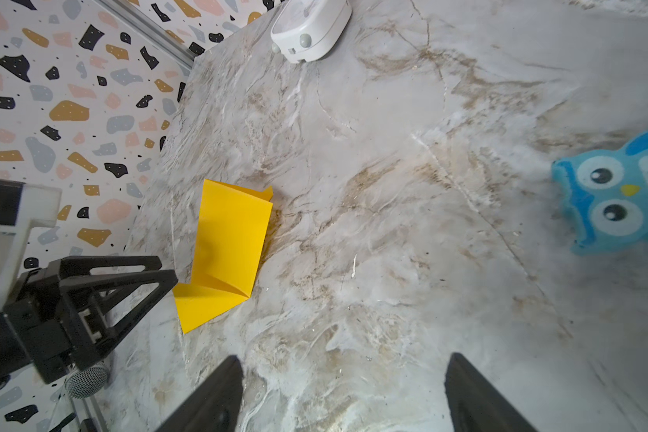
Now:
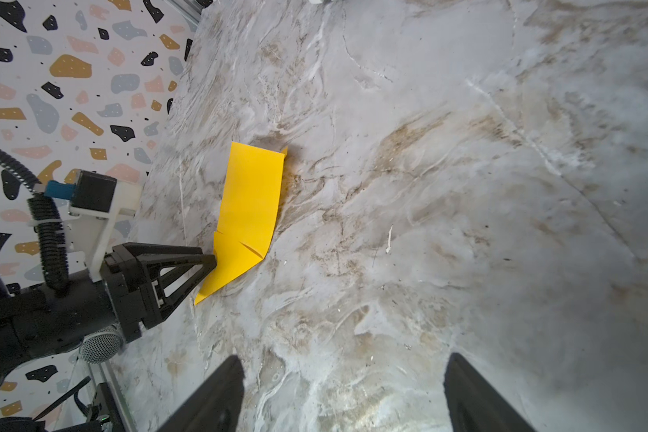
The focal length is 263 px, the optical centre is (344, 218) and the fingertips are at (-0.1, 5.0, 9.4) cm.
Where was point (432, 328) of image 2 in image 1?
[388, 341]
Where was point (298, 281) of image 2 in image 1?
[279, 305]
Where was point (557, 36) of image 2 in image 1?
[474, 103]
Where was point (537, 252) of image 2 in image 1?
[463, 273]
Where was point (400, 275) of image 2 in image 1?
[363, 296]
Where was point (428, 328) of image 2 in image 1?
[385, 341]
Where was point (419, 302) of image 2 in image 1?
[377, 319]
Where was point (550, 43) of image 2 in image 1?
[469, 108]
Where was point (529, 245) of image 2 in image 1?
[458, 268]
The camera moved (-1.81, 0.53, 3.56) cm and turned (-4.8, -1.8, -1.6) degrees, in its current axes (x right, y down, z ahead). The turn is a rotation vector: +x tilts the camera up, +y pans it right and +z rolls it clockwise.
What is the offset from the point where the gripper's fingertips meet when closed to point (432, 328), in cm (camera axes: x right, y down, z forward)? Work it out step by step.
In image 1: (388, 341)
Lens distortion: small
Corrected for the turn = (388, 341) rotated by (4.8, 1.8, 1.6) degrees = (392, 317)
Disparity in x = 392 − 432 = -40 px
Pixels from centre = 392 − 344 = 48 px
Depth = (focal length × move right − pixels from centre × move ahead) ÷ disparity = (263 × (-1.81) − 48 × 3.56) ÷ (-40) = (-476.03 − 170.88) ÷ (-40) = -646.91 ÷ (-40) = 16.2 cm
Right of the camera ≈ 5.4 cm
Down from the camera ≈ 6.4 cm
Offset = (right, down, depth) − fingertips = (5.4, 6.4, 16.2) − (-0.1, 5.0, 9.4) = (5.5, 1.4, 6.8) cm
Between the fingers? no
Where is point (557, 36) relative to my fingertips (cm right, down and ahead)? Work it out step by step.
In image 1: (474, 103)
Lens distortion: small
Corrected for the turn = (474, 103) rotated by (4.8, 1.8, 1.6) degrees = (494, 78)
Disparity in x = 494 − 557 = -63 px
Pixels from centre = 494 − 344 = 150 px
Depth = (focal length × move right − pixels from centre × move ahead) ÷ disparity = (263 × (-1.81) − 150 × 3.56) ÷ (-63) = (-476.03 − 534) ÷ (-63) = -1010.03 ÷ (-63) = 16.0 cm
Right of the camera ≈ 13.0 cm
Down from the camera ≈ -10.4 cm
Offset = (right, down, depth) − fingertips = (13.0, -10.4, 16.0) − (-0.1, 5.0, 9.4) = (13.1, -15.4, 6.6) cm
Between the fingers? no
